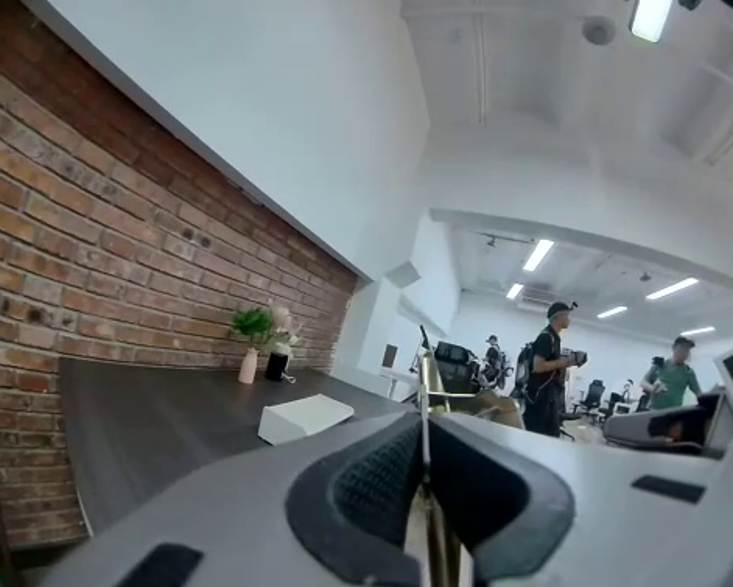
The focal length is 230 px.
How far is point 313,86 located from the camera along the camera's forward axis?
0.811 meters

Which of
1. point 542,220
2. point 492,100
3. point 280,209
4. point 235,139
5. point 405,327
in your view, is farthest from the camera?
point 405,327

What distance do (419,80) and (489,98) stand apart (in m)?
0.664

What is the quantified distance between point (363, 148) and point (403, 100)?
0.698m

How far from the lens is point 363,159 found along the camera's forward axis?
49.07 inches

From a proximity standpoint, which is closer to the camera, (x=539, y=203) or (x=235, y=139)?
(x=235, y=139)

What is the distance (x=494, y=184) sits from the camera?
1.583m

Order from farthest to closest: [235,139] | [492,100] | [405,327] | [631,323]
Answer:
[631,323] > [405,327] > [492,100] > [235,139]

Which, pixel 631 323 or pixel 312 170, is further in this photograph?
pixel 631 323

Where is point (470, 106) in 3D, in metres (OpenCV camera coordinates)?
(0.848, -1.698, 1.629)

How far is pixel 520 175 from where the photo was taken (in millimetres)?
1502

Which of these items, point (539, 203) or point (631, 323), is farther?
point (631, 323)

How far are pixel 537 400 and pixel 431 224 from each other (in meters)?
1.880

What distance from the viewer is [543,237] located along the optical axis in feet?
4.937

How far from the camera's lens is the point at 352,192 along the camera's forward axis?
48.88 inches

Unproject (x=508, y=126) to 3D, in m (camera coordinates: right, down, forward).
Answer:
(1.238, -1.585, 1.646)

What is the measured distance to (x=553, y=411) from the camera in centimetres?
154.9

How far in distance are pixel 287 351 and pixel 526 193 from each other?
6.295 feet

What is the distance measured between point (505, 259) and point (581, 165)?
2.969 m

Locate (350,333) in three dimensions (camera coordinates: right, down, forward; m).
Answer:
(-0.113, 0.285, 1.666)

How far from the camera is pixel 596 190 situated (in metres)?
1.199

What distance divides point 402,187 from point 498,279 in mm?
4411

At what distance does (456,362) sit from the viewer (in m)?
2.006
